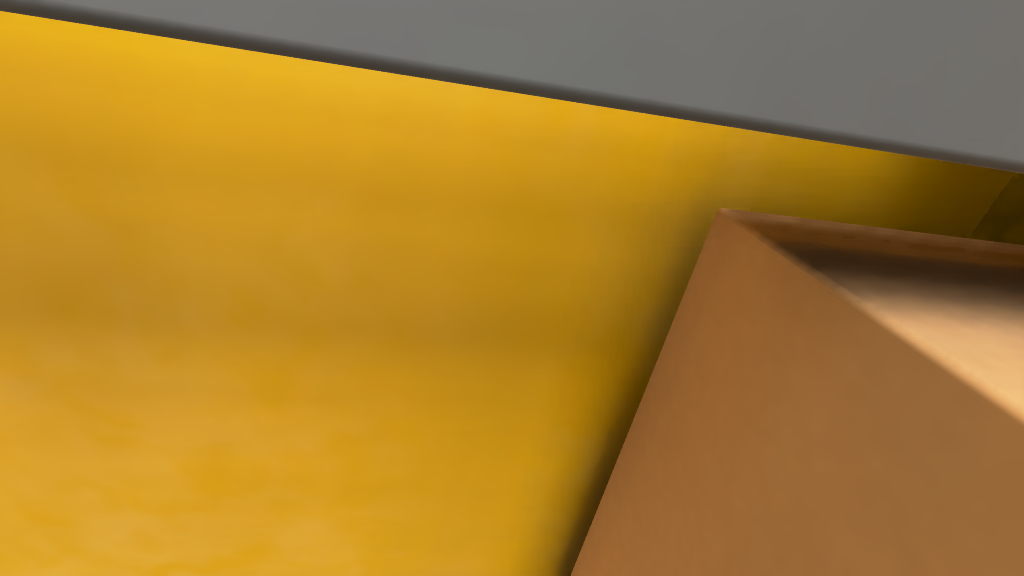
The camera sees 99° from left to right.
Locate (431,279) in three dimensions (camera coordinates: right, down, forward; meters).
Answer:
(-0.032, -0.003, 0.173)

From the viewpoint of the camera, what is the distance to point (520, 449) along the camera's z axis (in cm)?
22.9

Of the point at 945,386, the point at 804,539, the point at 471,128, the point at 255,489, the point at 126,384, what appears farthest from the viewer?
the point at 255,489

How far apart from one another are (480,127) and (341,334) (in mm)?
101

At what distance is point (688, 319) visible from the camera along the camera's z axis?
0.153m

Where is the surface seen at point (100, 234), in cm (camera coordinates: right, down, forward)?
(-14.2, -1.8, 15.0)

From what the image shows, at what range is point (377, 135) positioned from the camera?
144mm

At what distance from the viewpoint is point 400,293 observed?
0.175 m

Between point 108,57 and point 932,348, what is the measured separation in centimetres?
21.2

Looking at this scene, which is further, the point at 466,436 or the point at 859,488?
the point at 466,436

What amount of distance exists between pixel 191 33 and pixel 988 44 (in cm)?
9.8

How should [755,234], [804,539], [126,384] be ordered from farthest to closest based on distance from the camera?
[126,384], [755,234], [804,539]

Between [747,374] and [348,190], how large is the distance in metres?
0.139

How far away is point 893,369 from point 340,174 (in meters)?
0.157

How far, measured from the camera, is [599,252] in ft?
0.574

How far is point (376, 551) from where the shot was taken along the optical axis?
0.260 m

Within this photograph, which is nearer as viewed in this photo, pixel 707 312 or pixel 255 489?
pixel 707 312

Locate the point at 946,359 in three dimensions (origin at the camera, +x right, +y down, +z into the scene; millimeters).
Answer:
(76, 12, 76)

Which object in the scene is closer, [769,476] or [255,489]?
[769,476]

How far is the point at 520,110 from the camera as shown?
0.145 metres

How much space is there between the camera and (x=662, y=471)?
0.530 feet

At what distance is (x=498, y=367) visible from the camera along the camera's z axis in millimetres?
199

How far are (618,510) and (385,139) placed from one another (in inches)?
7.08
